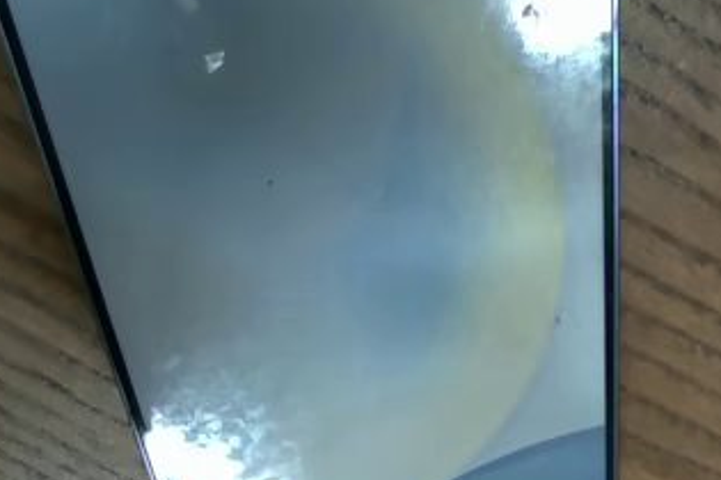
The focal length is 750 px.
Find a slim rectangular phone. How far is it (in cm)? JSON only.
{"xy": [319, 94], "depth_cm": 9.5}
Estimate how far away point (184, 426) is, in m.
0.113
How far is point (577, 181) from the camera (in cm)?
10.4
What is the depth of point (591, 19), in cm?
9.4
